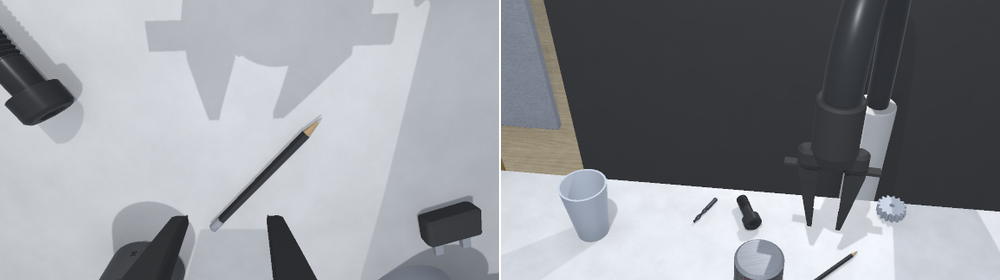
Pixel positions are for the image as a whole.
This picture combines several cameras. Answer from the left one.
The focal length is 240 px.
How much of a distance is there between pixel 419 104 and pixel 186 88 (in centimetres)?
16.1

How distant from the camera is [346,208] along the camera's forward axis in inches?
7.83

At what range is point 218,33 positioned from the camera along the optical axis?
146mm

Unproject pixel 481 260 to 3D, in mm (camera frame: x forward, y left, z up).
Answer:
(225, -213, -110)

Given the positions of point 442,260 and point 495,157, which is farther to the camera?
point 442,260

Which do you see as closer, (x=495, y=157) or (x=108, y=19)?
(x=108, y=19)

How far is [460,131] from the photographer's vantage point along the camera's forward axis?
17.6 cm

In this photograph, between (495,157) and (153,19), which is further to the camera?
(495,157)

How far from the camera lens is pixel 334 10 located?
144 mm

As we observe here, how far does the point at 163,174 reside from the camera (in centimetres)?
18.2

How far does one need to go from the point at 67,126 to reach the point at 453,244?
0.331m

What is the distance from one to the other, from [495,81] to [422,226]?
0.384 ft

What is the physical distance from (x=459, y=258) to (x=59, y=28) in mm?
366

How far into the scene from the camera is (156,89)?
15.7 cm

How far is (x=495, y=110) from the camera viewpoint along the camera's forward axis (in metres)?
0.171

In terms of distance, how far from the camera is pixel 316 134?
173 mm

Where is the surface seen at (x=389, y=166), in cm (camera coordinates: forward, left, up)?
(18.5, -10.7, -2.1)
